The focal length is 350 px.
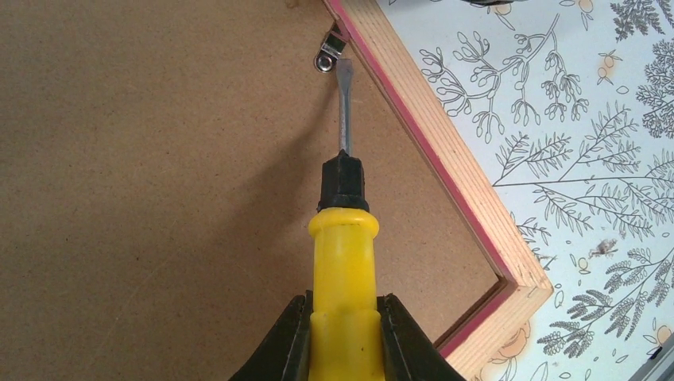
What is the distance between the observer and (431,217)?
141 millimetres

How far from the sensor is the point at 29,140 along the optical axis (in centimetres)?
10.7

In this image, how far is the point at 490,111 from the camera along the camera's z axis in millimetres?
164

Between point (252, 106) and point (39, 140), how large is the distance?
0.221 feet

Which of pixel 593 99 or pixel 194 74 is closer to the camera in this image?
pixel 194 74

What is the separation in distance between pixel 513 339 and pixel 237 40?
174 mm

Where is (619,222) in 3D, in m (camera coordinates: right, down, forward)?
(0.150, 0.018, 0.182)

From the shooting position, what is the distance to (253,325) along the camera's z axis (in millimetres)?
123

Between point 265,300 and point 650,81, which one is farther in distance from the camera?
point 650,81

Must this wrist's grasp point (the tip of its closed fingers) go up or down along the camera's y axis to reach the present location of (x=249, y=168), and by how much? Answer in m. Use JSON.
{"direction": "up", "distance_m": 0.042}

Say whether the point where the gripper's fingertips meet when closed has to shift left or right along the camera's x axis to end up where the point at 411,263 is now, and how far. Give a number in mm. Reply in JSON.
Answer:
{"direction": "right", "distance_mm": 27}

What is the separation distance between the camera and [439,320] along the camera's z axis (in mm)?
140

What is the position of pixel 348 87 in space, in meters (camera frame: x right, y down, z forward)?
(0.004, -0.037, 0.127)

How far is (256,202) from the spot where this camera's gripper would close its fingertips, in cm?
5.3

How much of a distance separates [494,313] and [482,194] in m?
0.05

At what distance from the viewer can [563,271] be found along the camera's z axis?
16.9cm

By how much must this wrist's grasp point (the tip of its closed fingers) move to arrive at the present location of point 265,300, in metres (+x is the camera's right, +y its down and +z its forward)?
(-0.028, 0.006, 0.029)

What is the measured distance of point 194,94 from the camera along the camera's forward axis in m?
0.12

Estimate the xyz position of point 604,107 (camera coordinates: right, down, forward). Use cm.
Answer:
(14.5, -4.5, 18.5)

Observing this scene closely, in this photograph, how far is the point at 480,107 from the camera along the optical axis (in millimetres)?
162

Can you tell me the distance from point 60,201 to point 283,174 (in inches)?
2.82

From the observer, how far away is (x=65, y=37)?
0.11 meters

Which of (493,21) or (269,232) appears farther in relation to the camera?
(493,21)

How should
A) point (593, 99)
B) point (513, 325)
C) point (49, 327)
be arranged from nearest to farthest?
point (49, 327) → point (513, 325) → point (593, 99)

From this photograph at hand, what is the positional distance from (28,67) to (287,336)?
119mm

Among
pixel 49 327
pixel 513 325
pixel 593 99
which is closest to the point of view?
pixel 49 327

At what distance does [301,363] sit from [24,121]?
0.379 feet
